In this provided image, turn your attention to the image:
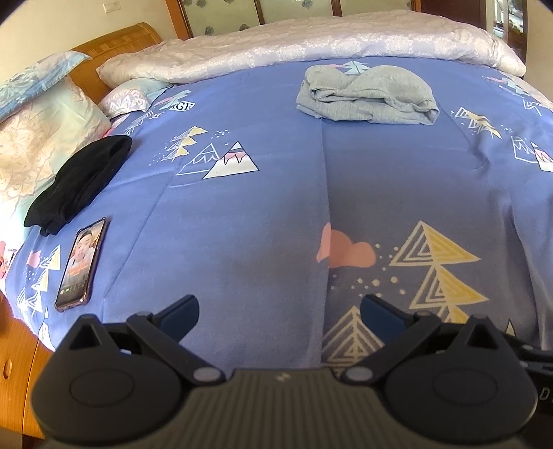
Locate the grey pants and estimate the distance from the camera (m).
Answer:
(368,97), 0.366 m

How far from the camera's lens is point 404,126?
0.36 meters

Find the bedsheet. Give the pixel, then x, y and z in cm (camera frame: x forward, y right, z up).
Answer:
(270, 214), at (28.2, -1.4, 2.3)

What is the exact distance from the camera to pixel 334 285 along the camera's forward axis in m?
0.20

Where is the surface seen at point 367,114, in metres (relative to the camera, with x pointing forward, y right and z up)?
(0.369, 0.136, 0.196)

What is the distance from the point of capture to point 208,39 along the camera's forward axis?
1.20 metres

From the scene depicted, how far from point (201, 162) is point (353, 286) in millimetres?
319

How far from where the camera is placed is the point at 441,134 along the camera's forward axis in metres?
0.34

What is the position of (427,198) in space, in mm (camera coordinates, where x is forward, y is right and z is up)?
(253, 160, 42)

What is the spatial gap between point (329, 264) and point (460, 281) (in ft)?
0.39

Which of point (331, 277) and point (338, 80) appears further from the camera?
point (338, 80)

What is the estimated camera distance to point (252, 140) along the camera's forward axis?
41.1 cm

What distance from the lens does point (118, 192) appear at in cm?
40.9

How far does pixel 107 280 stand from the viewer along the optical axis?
0.26 meters

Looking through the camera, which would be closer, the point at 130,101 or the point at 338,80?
the point at 338,80

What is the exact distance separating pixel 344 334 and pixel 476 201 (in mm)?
219

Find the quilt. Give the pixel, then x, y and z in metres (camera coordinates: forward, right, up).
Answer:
(311,41), at (0.697, 0.097, 0.663)

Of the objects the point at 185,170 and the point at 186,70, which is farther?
the point at 186,70

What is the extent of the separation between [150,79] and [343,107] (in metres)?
0.94

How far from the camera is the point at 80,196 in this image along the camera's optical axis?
1.290 feet
